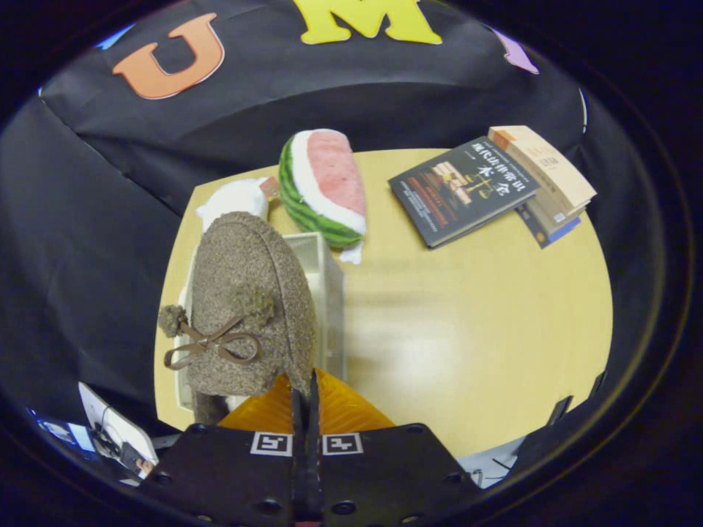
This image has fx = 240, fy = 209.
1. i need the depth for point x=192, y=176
62.7 centimeters
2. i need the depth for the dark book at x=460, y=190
38.6 centimeters
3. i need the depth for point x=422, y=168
42.9 centimeters
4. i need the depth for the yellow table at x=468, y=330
35.4 centimeters
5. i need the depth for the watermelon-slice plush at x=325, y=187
35.6 centimeters
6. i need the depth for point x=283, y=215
49.4 centimeters
